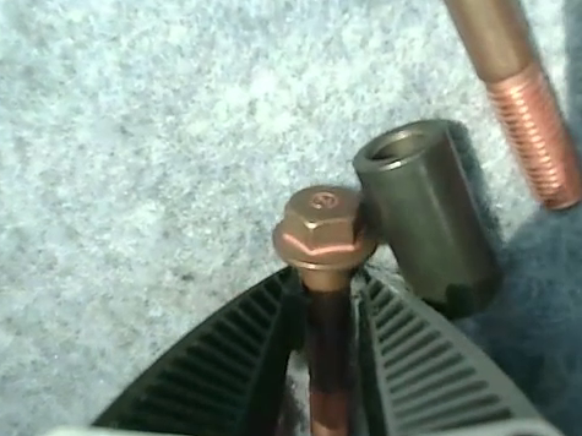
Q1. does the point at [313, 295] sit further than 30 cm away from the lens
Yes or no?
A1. No.

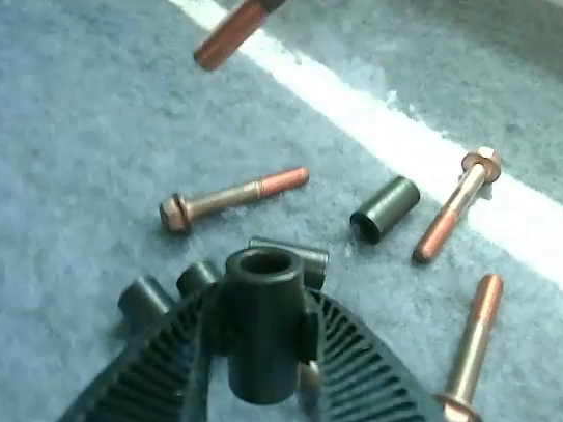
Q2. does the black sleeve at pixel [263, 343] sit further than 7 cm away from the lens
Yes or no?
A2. Yes.

